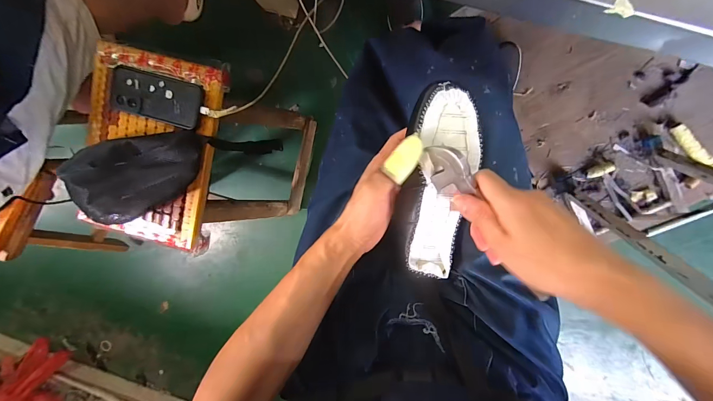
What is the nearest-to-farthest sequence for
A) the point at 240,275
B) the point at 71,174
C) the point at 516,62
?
the point at 71,174, the point at 516,62, the point at 240,275

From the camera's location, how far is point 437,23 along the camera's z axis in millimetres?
535

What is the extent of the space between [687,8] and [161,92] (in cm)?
68.5

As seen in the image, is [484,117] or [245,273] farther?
[245,273]

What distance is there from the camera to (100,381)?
1181 millimetres

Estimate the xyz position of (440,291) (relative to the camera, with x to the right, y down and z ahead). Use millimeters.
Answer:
(108, 117, 398)

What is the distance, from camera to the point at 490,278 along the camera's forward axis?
1.222 ft

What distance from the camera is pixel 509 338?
361 millimetres

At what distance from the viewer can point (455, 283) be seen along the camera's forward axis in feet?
1.295

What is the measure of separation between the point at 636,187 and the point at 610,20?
0.760m

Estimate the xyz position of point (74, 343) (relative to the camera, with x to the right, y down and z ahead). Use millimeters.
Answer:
(-1094, 555, 1201)

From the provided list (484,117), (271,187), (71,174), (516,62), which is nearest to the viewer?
(484,117)

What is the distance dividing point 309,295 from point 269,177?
754mm

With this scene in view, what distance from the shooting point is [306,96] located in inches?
40.94

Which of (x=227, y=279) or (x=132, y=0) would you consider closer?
(x=132, y=0)

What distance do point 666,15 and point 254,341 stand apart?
0.477 m

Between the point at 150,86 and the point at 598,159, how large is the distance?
1.037 meters

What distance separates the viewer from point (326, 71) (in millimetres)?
1044

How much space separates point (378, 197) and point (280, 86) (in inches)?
31.52

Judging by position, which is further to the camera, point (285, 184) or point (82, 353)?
point (82, 353)

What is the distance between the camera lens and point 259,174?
1021mm

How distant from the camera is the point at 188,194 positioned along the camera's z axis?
58.9 cm

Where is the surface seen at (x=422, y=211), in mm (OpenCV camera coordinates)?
(78, 13, 364)
